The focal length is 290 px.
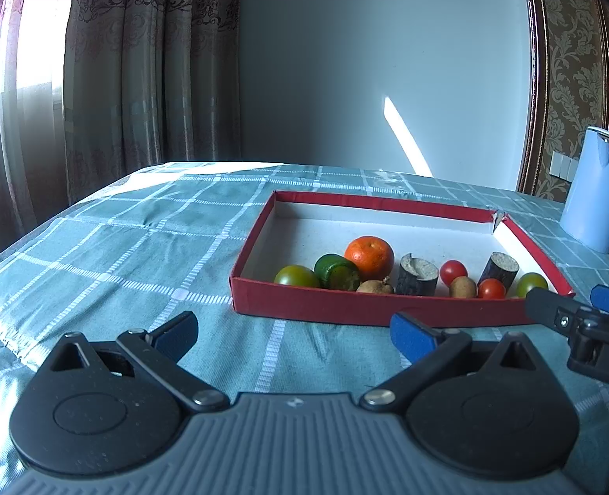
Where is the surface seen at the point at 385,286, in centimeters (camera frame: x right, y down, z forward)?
(6.1, 2.9, 21.3)

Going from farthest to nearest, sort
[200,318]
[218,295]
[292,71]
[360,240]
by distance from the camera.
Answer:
[292,71] > [360,240] > [218,295] > [200,318]

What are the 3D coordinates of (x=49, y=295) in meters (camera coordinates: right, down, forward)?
(-0.242, 0.047, 0.197)

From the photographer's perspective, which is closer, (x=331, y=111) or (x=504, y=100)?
(x=504, y=100)

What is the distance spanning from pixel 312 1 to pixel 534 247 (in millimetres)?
1240

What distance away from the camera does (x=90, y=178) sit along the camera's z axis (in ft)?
2.336

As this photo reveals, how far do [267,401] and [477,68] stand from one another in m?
1.227

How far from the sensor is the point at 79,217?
35.3 cm

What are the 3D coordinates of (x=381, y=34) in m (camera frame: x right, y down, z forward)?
(0.310, -0.833, 0.895)

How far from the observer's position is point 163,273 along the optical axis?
0.253m

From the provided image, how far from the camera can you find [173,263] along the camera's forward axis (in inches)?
10.58

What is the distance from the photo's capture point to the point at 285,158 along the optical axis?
1278 millimetres

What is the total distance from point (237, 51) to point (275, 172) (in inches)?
37.21

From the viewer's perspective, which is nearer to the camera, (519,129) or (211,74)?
(519,129)

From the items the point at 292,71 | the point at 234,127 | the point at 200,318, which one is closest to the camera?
the point at 200,318

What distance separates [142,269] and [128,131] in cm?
71.5

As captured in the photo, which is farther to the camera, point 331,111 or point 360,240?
point 331,111

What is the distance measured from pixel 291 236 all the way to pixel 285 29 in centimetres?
114.8

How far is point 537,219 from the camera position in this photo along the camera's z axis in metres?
0.455

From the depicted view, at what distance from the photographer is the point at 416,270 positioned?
0.726 feet

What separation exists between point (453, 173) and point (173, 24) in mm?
1191

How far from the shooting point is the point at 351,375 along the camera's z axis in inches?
6.72

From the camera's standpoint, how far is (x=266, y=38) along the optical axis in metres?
1.040
